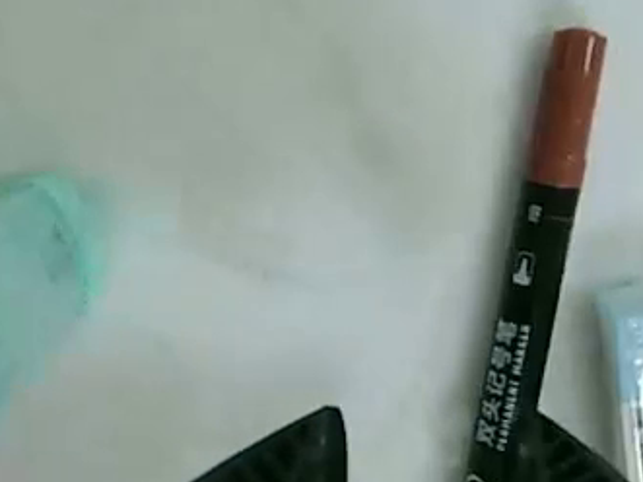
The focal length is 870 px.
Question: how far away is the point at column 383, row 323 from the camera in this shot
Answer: 152mm

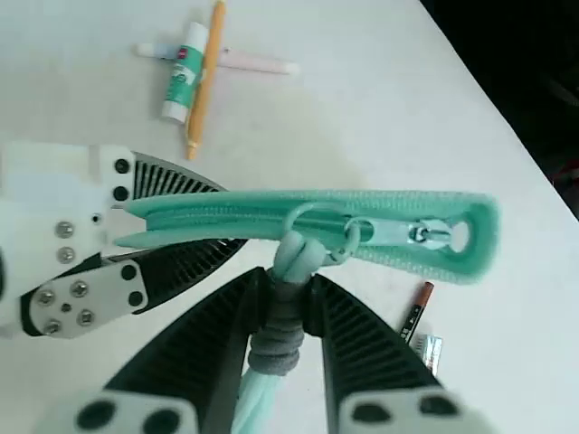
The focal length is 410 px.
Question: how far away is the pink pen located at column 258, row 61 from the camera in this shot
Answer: 362mm

